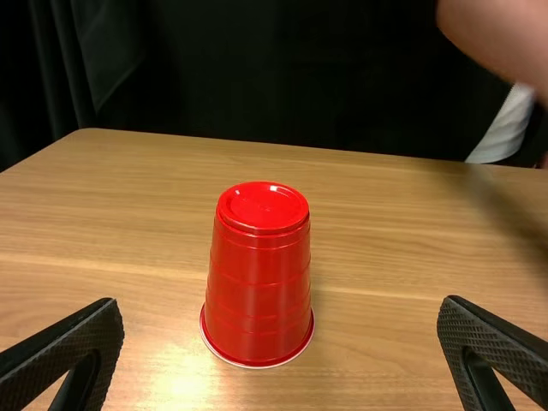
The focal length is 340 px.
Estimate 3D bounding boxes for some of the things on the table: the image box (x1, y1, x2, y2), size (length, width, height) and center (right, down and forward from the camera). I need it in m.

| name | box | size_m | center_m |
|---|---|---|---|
| red plastic cup | [200, 182, 314, 368] | [0.072, 0.071, 0.114] | [-0.008, 0.055, 0.241] |

